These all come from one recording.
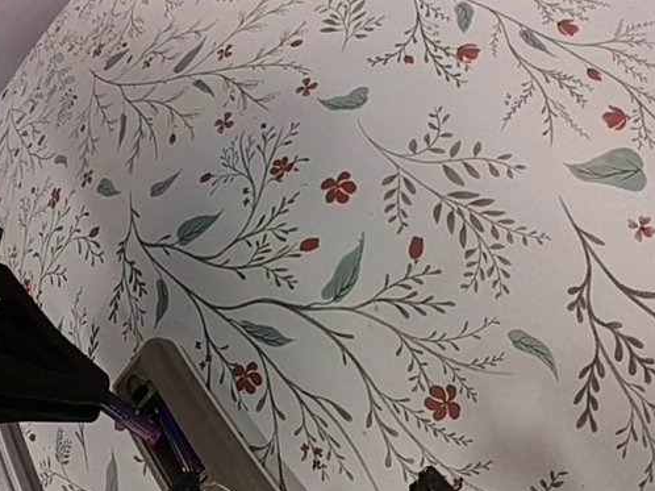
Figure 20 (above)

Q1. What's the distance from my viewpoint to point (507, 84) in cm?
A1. Around 18.6 centimetres

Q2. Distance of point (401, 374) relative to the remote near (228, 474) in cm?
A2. Around 8.1 centimetres

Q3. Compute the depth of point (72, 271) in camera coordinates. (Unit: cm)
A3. Around 27.7 centimetres

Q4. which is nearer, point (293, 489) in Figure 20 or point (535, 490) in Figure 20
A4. Point (535, 490) in Figure 20

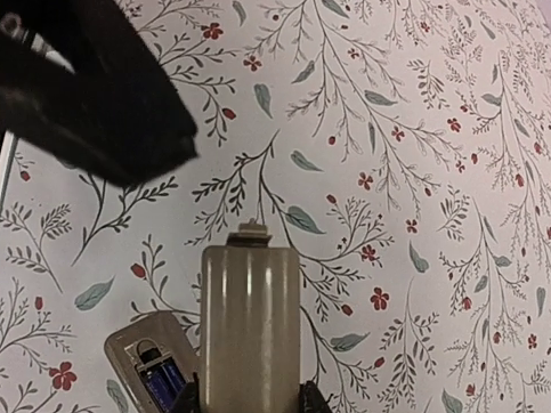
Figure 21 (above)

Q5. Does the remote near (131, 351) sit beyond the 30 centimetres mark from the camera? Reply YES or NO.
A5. NO

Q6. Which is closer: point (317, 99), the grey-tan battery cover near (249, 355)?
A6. The grey-tan battery cover near (249, 355)

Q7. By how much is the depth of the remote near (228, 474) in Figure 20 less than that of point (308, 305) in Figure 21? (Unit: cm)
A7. 10.2 centimetres

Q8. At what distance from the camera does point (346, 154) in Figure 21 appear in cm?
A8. Around 30.8 centimetres

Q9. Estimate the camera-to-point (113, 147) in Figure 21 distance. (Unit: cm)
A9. Around 4.9 centimetres

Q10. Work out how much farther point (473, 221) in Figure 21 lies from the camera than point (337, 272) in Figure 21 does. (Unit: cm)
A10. Around 5.6 centimetres

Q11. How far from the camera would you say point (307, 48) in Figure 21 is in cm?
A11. Around 32.8 centimetres

